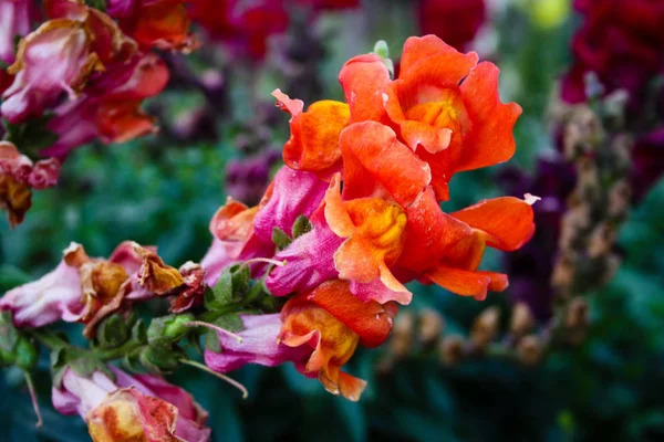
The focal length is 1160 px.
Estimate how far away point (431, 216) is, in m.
0.222
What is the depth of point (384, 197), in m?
0.231
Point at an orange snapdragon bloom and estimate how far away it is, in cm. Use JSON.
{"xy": [436, 106], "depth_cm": 23.5}
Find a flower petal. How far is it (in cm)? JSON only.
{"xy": [487, 119], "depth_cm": 23.8}
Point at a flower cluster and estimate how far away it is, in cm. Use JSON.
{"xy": [371, 208], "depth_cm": 22.9}
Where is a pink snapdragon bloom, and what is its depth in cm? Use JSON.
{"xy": [260, 221], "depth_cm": 24.4}
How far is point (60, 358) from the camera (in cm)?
25.8
